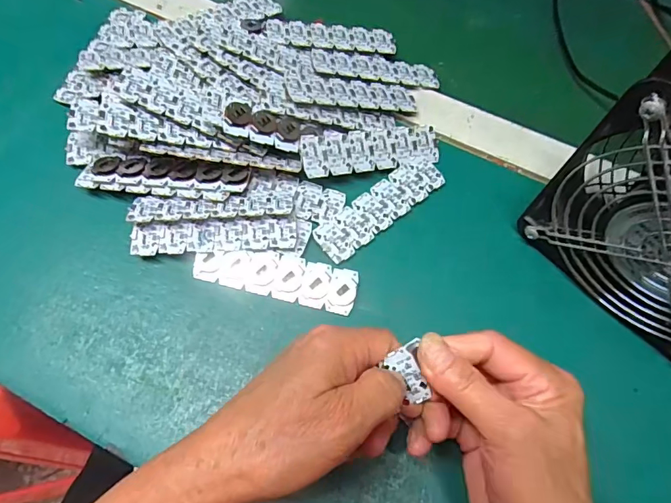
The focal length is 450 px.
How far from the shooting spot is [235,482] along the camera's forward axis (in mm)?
178

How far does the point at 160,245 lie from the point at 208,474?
16.3cm

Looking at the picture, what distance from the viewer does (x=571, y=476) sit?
0.626 ft

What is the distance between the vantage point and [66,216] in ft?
1.037

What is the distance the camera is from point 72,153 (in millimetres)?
328

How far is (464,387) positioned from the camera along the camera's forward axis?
207 mm

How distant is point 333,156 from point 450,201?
0.092m

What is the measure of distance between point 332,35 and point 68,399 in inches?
12.85

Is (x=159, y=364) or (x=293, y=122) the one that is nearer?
(x=159, y=364)

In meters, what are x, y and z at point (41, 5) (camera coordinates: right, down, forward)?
(-0.254, -0.212, 0.391)

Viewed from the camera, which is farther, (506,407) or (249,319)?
(249,319)

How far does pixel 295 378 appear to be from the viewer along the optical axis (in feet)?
0.636

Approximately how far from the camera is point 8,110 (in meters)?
0.350

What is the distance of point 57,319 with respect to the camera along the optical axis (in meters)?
0.282

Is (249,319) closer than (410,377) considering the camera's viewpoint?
No

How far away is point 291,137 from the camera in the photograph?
31.7 centimetres

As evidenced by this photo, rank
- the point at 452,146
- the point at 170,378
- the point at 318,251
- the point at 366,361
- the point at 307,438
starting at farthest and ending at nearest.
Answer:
the point at 452,146 > the point at 318,251 > the point at 170,378 > the point at 366,361 > the point at 307,438

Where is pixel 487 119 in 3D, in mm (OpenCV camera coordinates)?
(123, -106, 366)

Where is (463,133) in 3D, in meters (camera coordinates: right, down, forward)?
(0.102, -0.094, 0.361)

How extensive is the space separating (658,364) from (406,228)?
184 mm

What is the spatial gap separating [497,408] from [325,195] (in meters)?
0.185

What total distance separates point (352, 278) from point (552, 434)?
0.475 feet

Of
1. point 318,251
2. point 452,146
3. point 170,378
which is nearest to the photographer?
point 170,378
